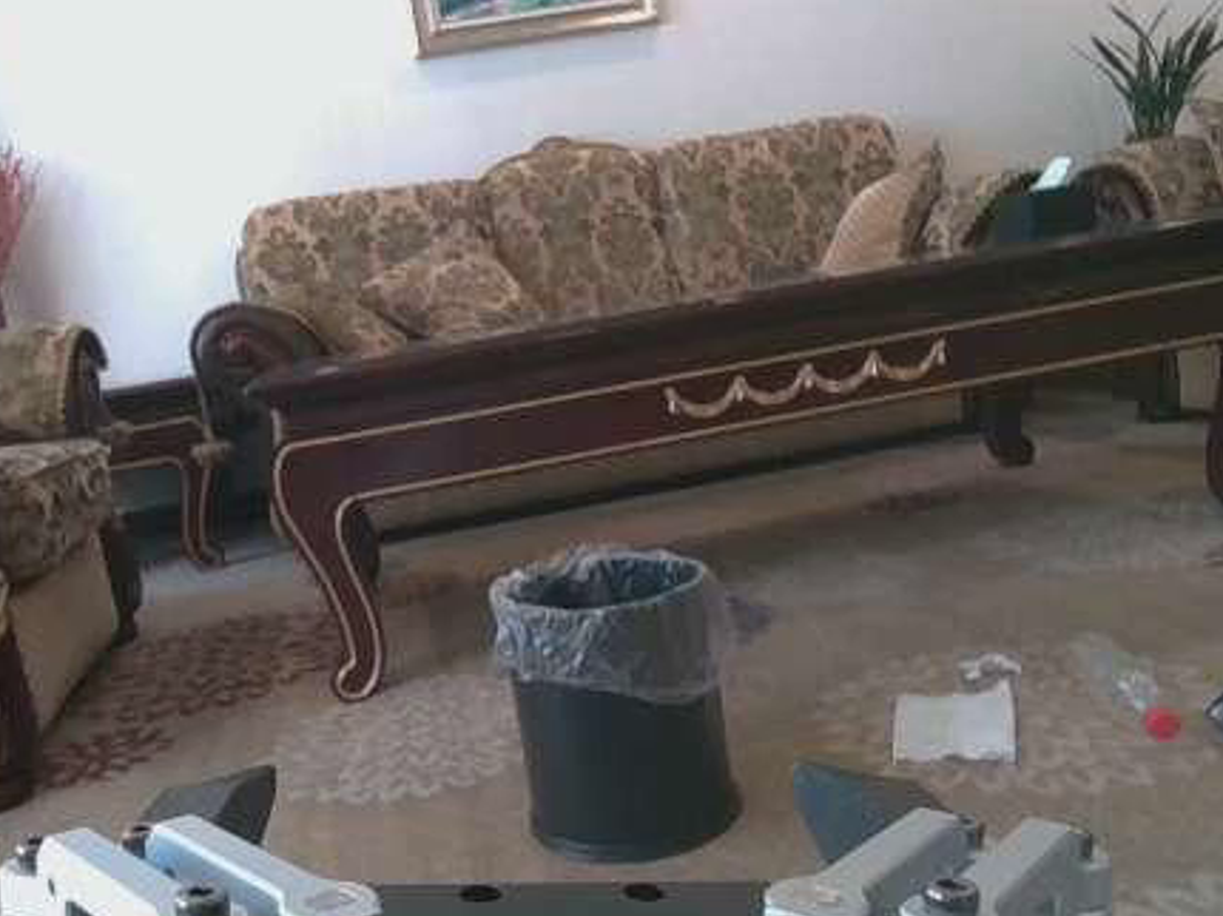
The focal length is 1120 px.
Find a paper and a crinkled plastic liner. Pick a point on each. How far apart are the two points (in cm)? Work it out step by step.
Paper: pixel (934, 726), depth ≈ 127.7 cm
Crinkled plastic liner: pixel (618, 621), depth ≈ 105.3 cm
Difference in the image plane ≈ 41.4 cm
Depth difference = 127.7 - 105.3 = 22.4 cm
Distance = √(difference in the image plane² + depth difference²) = √(41.4² + 22.4²) = 47.1 cm
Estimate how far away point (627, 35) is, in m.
3.595
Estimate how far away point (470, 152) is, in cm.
360.6
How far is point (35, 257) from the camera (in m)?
3.506
